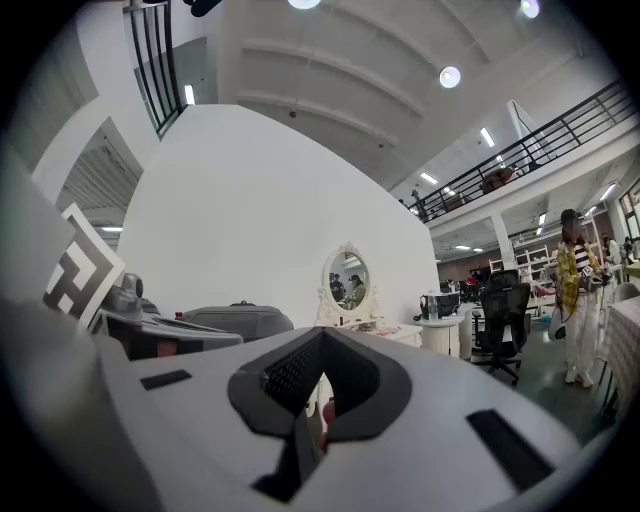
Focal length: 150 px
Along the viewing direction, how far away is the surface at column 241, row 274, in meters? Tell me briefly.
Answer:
Maybe 1.03 meters.
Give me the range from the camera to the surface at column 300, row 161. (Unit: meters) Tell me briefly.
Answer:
Approximately 1.50 meters.
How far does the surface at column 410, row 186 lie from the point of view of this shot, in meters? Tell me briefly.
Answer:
It's about 5.00 meters away.
